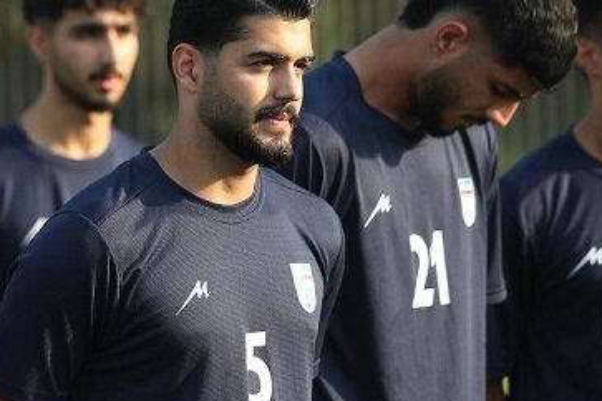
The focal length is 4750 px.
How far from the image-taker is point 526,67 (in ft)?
43.0

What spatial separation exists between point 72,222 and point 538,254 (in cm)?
406

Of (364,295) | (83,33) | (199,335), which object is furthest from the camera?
(83,33)

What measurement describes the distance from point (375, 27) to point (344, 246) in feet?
122

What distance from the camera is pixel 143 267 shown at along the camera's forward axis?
35.8 ft

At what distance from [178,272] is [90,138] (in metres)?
6.70

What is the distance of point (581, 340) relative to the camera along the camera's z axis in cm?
1454

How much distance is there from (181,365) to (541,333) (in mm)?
3997

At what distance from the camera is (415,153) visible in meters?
13.6

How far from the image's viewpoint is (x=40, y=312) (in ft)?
35.5

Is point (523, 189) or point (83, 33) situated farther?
point (83, 33)

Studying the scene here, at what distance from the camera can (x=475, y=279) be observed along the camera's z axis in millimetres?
13774

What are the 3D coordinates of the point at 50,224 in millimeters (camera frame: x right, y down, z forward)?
(-580, 56, 11002)

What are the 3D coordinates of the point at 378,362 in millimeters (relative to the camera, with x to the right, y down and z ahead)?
(215, 447, 13131)

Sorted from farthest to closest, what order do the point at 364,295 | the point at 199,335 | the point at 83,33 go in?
1. the point at 83,33
2. the point at 364,295
3. the point at 199,335

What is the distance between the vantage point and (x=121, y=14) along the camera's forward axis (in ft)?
60.6

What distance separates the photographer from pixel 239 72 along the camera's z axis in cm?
1122

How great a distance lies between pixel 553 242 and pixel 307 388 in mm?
3407

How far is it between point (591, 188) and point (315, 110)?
1846 mm

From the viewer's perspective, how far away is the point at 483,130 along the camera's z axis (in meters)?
14.5

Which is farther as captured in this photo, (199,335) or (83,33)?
(83,33)

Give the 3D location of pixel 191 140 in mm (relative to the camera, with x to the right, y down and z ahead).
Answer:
(-261, -144, 11310)

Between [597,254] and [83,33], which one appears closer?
[597,254]
